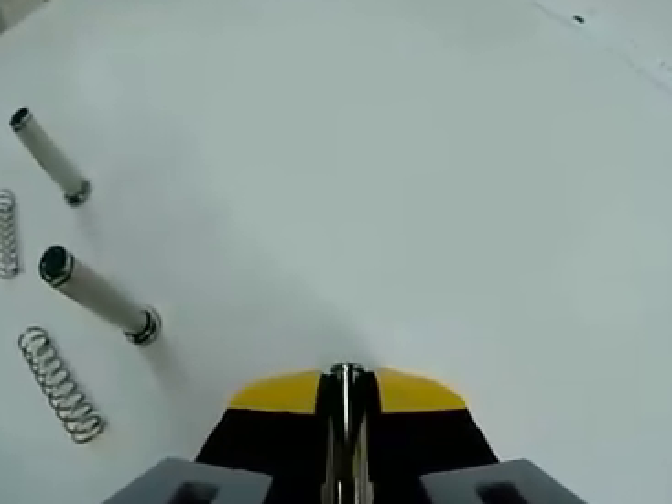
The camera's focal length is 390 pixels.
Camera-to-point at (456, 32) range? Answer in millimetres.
226 mm, roughly.
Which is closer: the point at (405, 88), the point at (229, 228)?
The point at (229, 228) is nearer.
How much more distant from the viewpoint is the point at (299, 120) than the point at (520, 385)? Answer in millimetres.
The point at (299, 120) is 62 mm farther back.
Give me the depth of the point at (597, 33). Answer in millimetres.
Its depth is about 237 mm.
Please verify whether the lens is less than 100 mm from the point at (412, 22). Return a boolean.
false
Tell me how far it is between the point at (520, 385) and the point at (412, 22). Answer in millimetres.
Estimated: 233 mm.
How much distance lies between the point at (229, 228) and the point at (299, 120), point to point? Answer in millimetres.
~68 mm
